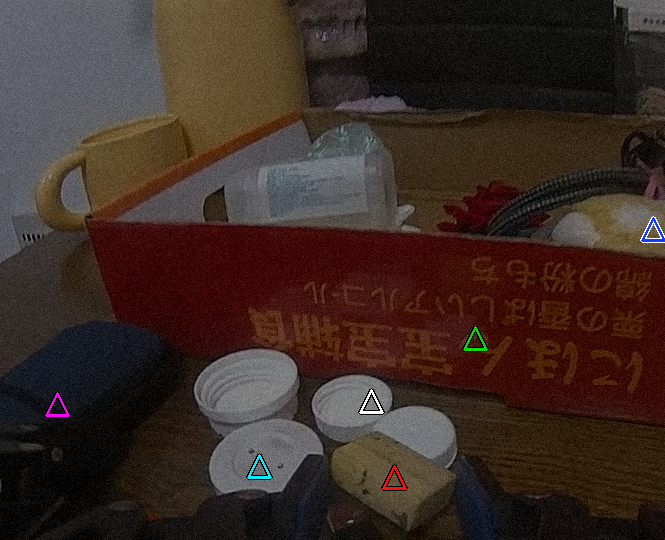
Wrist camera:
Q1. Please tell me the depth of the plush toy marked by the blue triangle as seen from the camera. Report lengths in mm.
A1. 202 mm

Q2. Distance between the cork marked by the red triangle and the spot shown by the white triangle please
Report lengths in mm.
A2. 59 mm

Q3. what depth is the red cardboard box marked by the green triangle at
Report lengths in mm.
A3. 194 mm

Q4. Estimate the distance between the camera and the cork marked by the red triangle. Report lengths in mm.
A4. 147 mm

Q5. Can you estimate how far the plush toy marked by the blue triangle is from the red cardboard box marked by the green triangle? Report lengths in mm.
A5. 87 mm

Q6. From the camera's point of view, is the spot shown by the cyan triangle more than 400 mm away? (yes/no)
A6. no

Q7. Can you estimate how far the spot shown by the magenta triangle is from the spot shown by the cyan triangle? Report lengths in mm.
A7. 80 mm

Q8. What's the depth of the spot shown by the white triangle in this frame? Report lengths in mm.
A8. 206 mm

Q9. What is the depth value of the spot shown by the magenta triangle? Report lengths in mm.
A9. 192 mm

